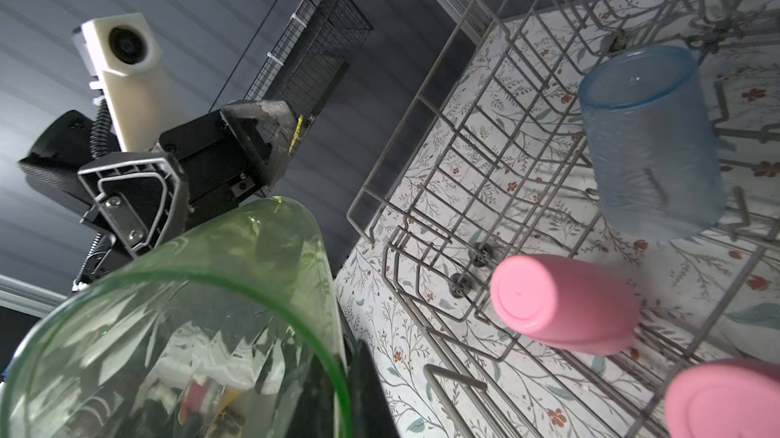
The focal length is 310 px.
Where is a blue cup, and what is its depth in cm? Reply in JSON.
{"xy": [642, 102], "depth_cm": 21.6}
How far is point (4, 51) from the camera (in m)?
0.526
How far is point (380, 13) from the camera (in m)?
0.711
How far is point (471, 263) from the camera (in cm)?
43.6
